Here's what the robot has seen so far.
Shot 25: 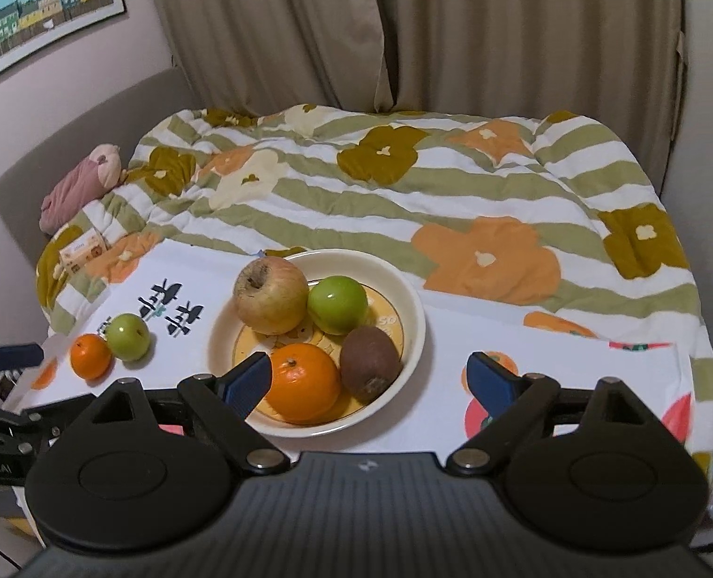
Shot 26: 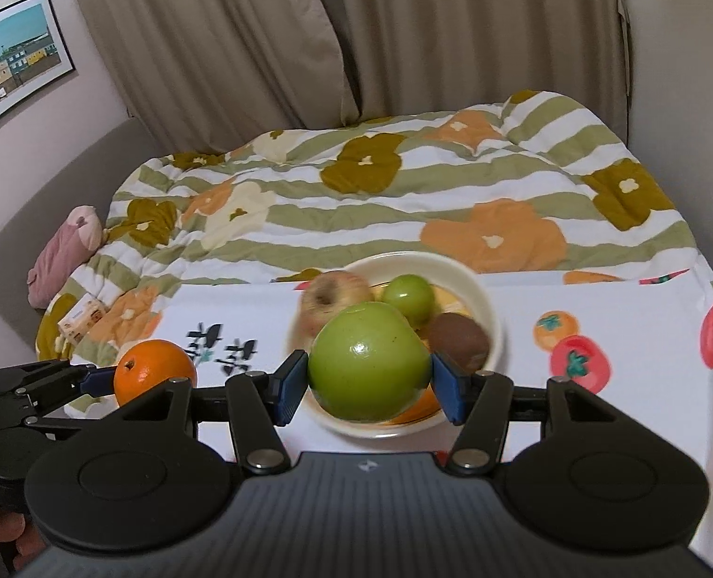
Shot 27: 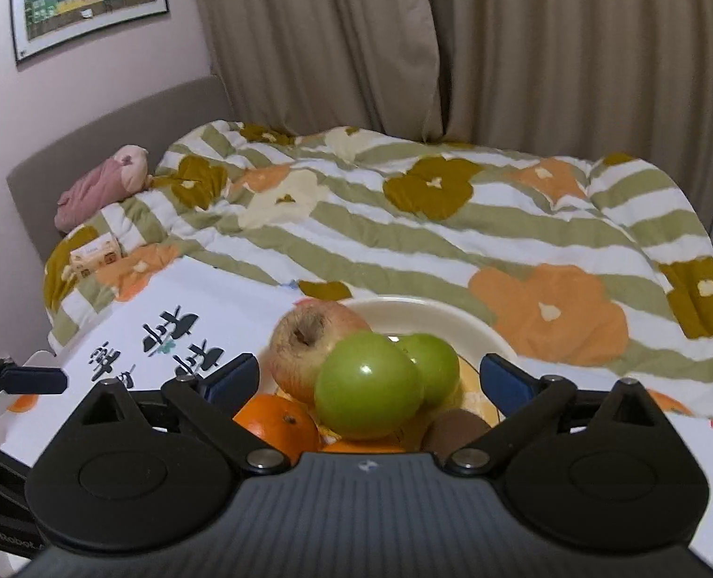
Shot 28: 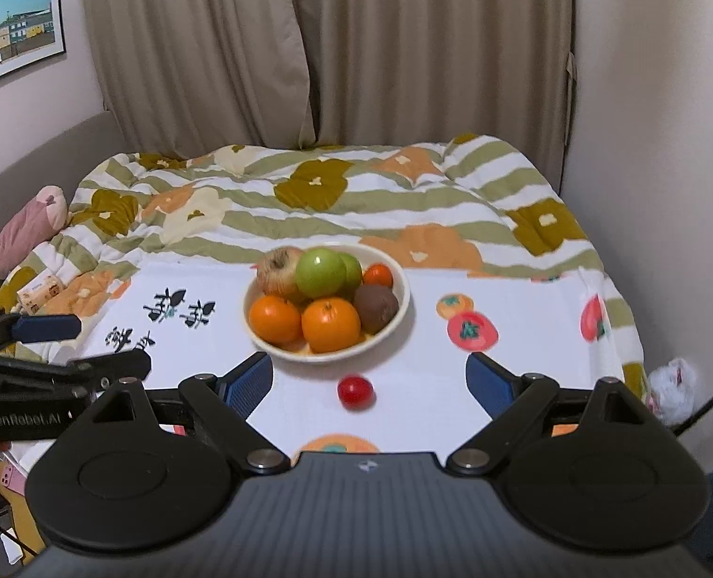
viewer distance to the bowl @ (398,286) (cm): 41.4
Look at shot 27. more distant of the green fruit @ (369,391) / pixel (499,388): green fruit @ (369,391)
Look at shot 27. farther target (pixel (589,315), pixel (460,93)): pixel (460,93)
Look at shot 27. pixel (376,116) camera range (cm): 121.8
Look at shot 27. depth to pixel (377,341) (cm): 17.2
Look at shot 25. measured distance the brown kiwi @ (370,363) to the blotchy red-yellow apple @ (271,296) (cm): 10.3
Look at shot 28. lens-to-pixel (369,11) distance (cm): 98.6
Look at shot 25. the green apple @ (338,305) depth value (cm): 29.1
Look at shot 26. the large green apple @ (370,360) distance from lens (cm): 12.2
